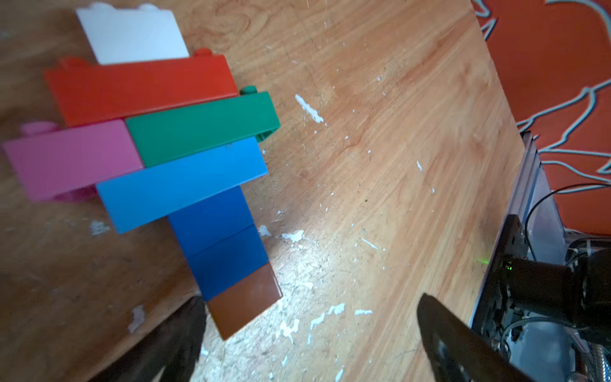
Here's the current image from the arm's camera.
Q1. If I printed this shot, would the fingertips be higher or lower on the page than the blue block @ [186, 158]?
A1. lower

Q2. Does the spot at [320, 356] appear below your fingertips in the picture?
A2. yes

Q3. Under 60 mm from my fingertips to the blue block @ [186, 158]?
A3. no

